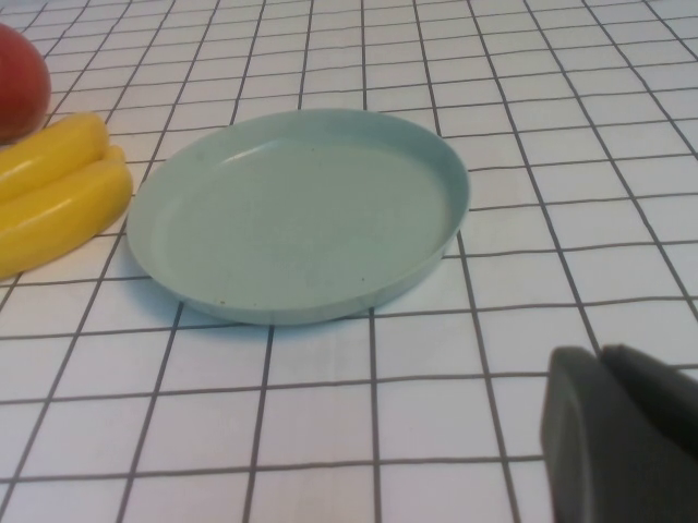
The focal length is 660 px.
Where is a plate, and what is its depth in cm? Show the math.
Pixel: (301, 217)
Opposite edges: (128, 243), (468, 191)
Apparent size = √((468 − 128)² + (243 − 191)²) = 344 px
Actual size ≈ 18.8 cm
Depth = focal length × actual size / apparent size = 660 × 18.8 / 344 = 36.1 cm
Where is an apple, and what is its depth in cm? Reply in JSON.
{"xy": [25, 78], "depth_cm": 42.1}
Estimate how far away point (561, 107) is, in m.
0.46
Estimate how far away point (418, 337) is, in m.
0.31
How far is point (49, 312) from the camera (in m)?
0.35
